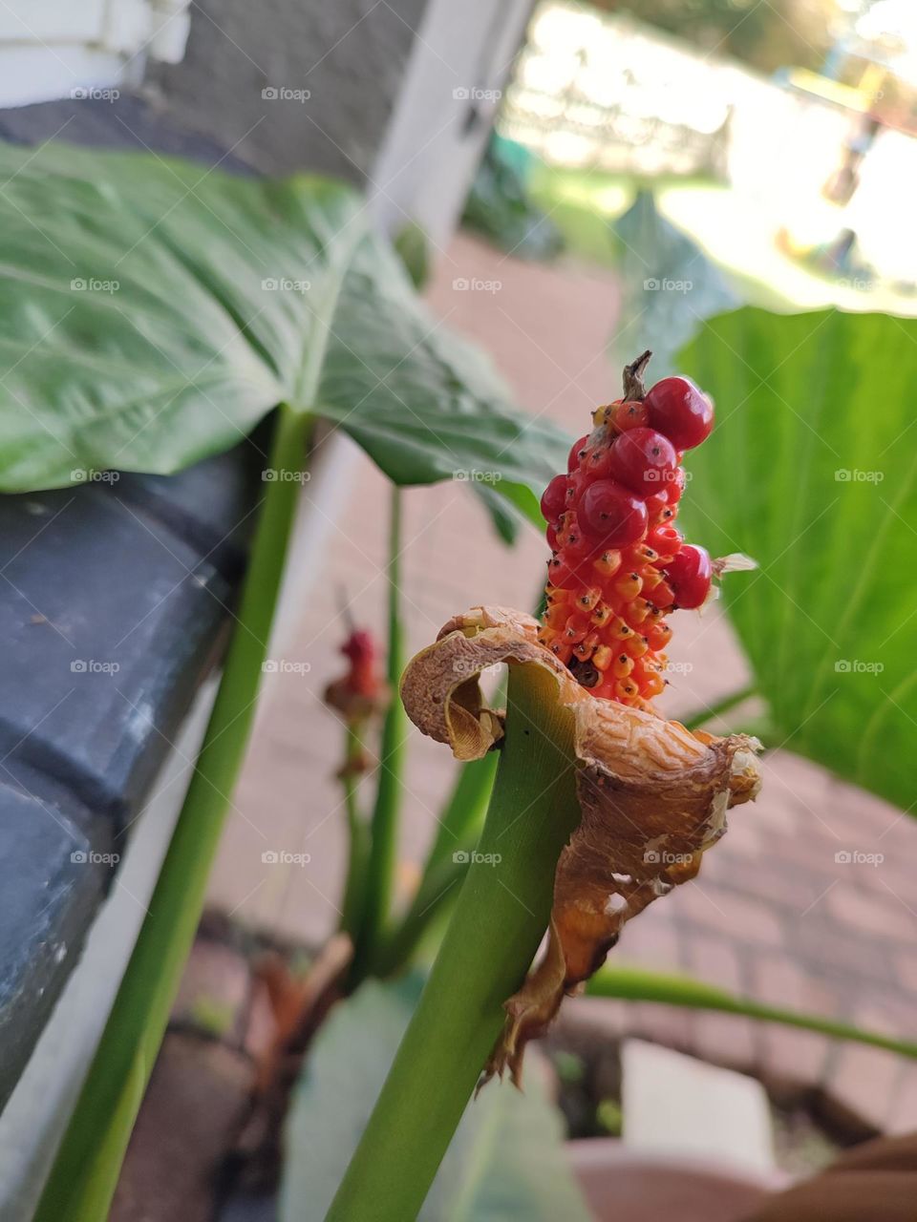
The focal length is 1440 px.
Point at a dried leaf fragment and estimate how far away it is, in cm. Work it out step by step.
Pixel: (618, 801)
Endpoints: (504, 610), (636, 915)
Size in the image = √((636 - 504)² + (915 - 610)²) = 332 px
Actual size ≈ 7.9 cm
Distance from the camera = focal length · actual size / size in the image = 1440 · 7.9 / 332 = 34.3 cm
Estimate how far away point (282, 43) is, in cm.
95.2
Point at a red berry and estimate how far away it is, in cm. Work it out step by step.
Pixel: (680, 412)
Endpoints: (658, 382), (701, 441)
Size in the image = √((701 - 658)² + (441 - 382)²) = 73 px
Actual size ≈ 1.7 cm
Distance from the camera = focal length · actual size / size in the image = 1440 · 1.7 / 73 = 33.5 cm
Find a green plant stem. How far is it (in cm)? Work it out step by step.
Pixel: (385, 767)
Endpoints: (352, 986), (400, 492)
Size in the image = √((400 - 352)² + (986 - 492)²) = 496 px
Actual size ≈ 27.7 cm
Distance from the camera = focal length · actual size / size in the image = 1440 · 27.7 / 496 = 80.4 cm
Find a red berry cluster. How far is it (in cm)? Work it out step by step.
Pixel: (625, 540)
Endpoints: (601, 694), (647, 352)
Size in the image = √((647 - 601)² + (694 - 352)²) = 345 px
Actual size ≈ 8.3 cm
Distance from the camera = focal length · actual size / size in the image = 1440 · 8.3 / 345 = 34.6 cm
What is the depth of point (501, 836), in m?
0.36
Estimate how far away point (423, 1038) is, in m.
0.37
